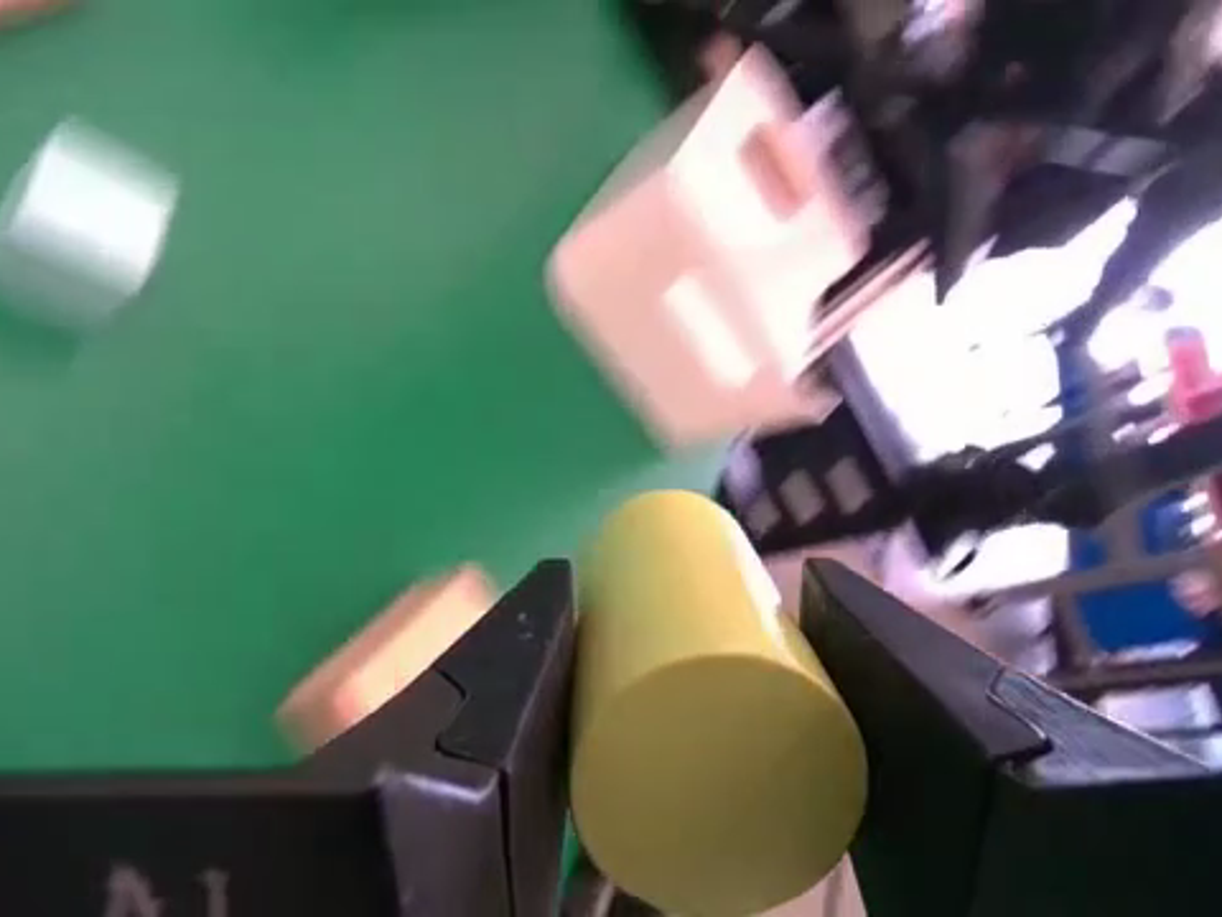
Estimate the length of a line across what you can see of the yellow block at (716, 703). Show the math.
Real size ≈ 2.7 cm
Edge pixels: (574, 703), (843, 703)
Apparent size = 843 − 574 = 269 px
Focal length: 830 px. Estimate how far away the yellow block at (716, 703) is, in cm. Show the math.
Distance from the camera = focal length × real size / apparent size = 830 × 2.7 / 269 = 8.3 cm
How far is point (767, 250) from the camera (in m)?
0.451
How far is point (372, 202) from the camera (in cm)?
31.3
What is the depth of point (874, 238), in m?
0.556
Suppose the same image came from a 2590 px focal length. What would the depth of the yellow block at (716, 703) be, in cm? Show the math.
Distance from the camera = focal length × real size / apparent size = 2590 × 2.7 / 269 = 26.0 cm
